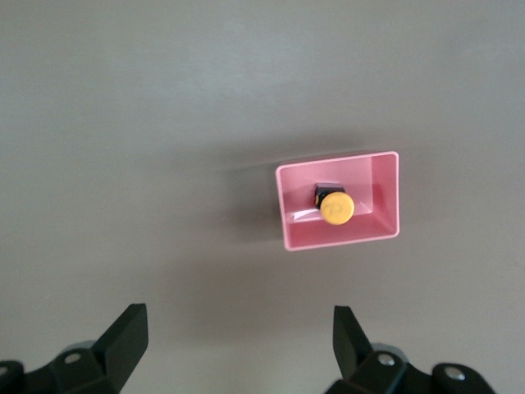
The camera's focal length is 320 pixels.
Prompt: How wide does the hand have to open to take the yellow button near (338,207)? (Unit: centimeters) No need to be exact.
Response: 4 cm.

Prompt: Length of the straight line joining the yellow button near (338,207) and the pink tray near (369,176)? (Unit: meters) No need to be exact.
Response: 0.10 m.

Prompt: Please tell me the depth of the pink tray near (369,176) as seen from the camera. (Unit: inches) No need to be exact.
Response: 18 in.

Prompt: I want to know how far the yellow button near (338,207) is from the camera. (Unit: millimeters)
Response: 371 mm.

